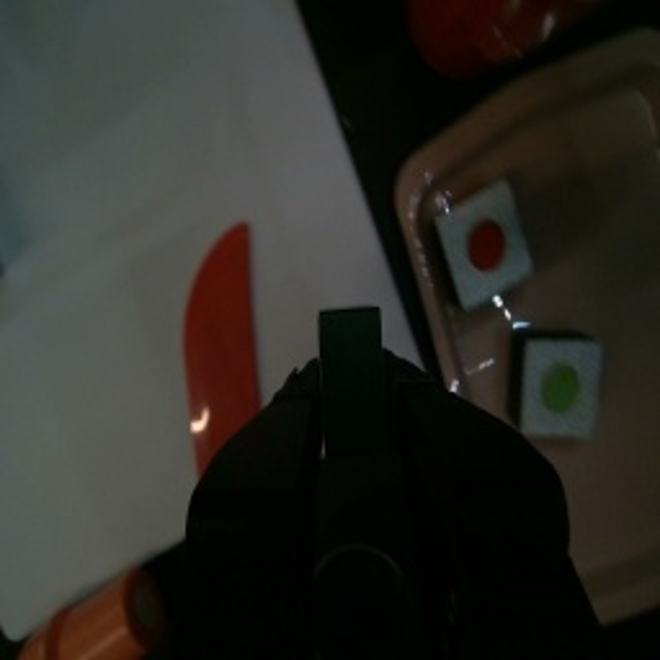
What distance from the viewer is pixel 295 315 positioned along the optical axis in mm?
214

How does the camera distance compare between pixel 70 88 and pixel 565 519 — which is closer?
pixel 565 519

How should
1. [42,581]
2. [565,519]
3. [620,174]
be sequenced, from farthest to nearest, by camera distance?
[42,581]
[620,174]
[565,519]

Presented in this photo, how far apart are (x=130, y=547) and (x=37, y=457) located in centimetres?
6.5

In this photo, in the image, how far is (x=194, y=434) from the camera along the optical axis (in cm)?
22.1

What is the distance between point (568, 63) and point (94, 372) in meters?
0.271

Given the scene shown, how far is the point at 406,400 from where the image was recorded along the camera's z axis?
0.345 feet

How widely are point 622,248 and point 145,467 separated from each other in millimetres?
270

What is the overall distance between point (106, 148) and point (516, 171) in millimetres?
214

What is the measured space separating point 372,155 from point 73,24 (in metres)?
0.164

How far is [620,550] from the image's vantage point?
21.7 cm

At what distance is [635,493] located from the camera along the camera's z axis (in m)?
0.215

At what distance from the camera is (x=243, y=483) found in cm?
7.6

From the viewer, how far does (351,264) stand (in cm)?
21.1

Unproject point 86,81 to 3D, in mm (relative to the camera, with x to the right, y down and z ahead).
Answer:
(-129, -98, 209)

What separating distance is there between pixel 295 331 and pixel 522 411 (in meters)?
0.121

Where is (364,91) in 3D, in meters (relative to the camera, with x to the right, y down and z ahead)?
(0.016, -0.092, 0.206)

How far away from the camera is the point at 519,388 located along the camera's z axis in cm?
20.8

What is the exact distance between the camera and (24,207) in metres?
0.215

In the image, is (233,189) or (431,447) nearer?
(431,447)

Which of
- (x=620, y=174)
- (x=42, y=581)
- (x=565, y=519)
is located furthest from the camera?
(x=42, y=581)

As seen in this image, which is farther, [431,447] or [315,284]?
[315,284]

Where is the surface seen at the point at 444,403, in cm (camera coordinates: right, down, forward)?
(2.8, 1.4, 10.2)
